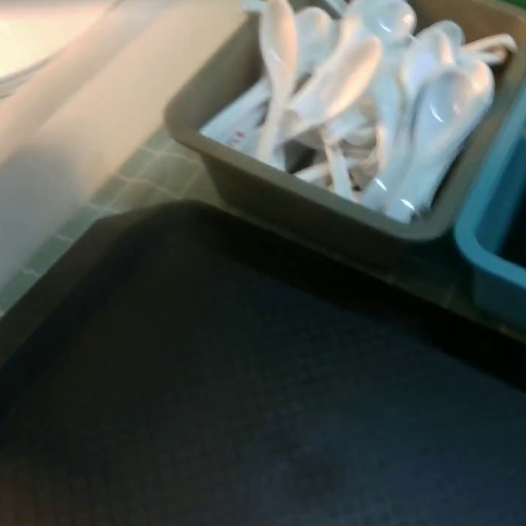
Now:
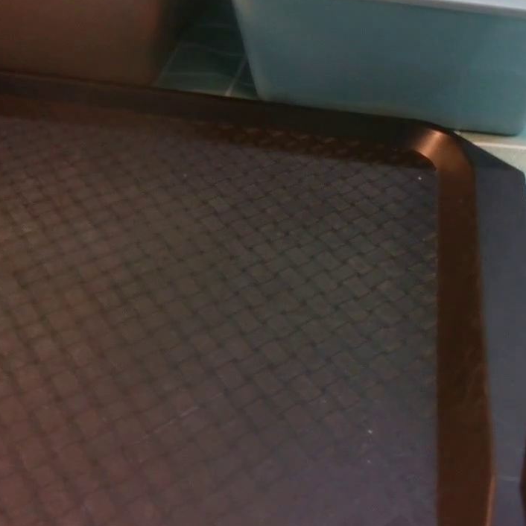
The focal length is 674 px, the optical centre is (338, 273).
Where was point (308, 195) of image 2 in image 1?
[490, 423]
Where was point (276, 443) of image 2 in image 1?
out of view
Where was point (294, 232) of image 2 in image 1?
[474, 458]
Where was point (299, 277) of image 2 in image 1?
[469, 505]
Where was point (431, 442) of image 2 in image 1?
out of view
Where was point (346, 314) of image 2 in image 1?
out of view
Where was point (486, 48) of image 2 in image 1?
out of view
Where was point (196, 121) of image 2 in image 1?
[420, 320]
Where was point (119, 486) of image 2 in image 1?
out of view
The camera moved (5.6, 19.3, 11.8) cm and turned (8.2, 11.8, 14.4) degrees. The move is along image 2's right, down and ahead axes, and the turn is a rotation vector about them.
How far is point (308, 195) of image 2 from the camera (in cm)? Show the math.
Match in image 1: (490, 423)
Lens distortion: small
Corrected for the turn = (490, 423) rotated by (-8.2, -11.8, -14.4) degrees = (398, 495)
Disparity in y = 495 - 195 = 300 px
Pixels from centre = 495 - 273 = 222 px
Depth = (focal length * move down - pixels from centre * move ahead) / disparity = (674 * 19.3 - 222 * 11.8) / 300 = (13008.2 - 2619.6) / 300 = 10388.6 / 300 = 34.6 cm
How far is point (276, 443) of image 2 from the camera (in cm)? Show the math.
Match in image 1: out of view, so can't triangulate
Depth by eye ≈ 24.1 cm
